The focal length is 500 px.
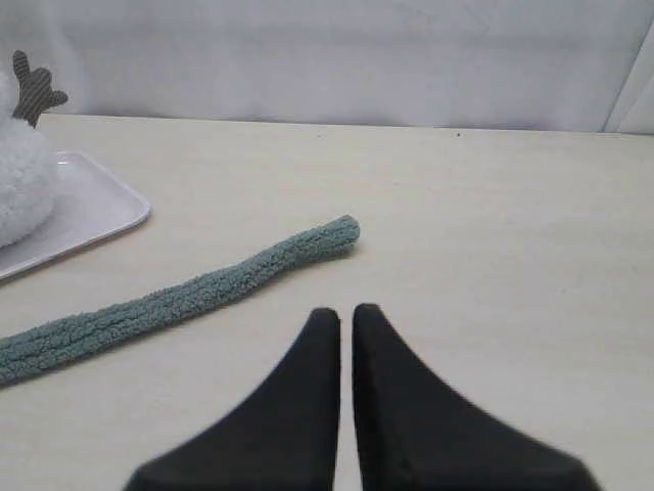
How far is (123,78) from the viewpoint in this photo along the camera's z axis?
2.201 ft

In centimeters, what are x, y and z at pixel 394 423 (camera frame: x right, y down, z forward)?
(0.9, 2.6, 6.7)

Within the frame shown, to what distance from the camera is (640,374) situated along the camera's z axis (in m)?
0.34

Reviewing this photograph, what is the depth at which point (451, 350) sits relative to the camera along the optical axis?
13.93 inches

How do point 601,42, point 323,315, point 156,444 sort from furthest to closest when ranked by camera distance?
point 601,42, point 156,444, point 323,315

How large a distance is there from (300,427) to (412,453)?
0.02 m

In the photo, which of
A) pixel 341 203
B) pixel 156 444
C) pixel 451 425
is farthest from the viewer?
pixel 341 203

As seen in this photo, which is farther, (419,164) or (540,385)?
(419,164)

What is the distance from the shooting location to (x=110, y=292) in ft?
1.29

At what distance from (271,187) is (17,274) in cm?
24.2

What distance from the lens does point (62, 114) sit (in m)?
0.70

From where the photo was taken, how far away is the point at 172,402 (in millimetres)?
313

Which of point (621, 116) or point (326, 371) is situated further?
point (621, 116)

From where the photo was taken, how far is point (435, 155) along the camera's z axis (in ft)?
2.01

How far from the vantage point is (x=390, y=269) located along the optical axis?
16.78 inches

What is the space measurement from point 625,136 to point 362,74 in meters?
0.36

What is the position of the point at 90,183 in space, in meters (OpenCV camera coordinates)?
(-0.247, -0.044, 0.533)

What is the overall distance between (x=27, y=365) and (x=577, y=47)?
65.2 cm

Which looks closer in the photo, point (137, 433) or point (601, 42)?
point (137, 433)

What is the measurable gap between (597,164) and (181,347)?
0.52m

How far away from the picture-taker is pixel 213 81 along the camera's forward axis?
0.67m

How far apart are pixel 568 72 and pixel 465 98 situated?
0.13 meters

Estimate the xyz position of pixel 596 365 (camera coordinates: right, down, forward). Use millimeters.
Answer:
(184, 96, 347)
